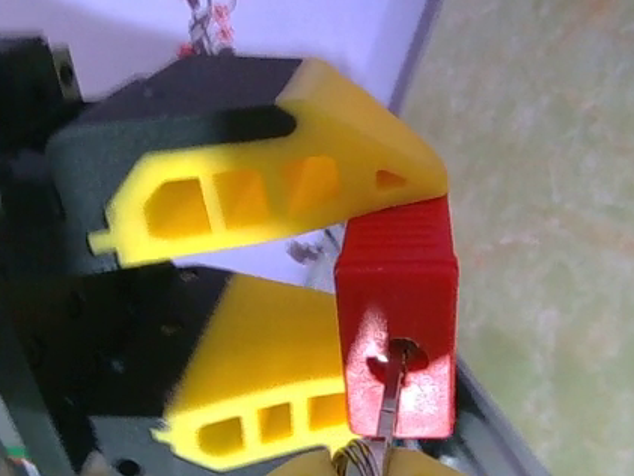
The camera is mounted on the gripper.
### I'd like the distance from the camera to the metal key at (389, 396). Use cm. Tell me briefly.
About 9 centimetres.

### Work out how far the padlock at (396, 289) is from the camera's viewpoint. Use cm. Tell me briefly.
Roughly 10 centimetres from the viewpoint.

### Relative to the camera, is point (182, 32) nearer than point (26, 375)? True or false?
False

### What distance separates the padlock at (396, 289) from the metal key at (389, 396), in cm? Answer in a sentence.
That's roughly 2 centimetres.

### How far is point (44, 466) located from point (182, 32), in cm? Tell me briefly.
Just about 63 centimetres.

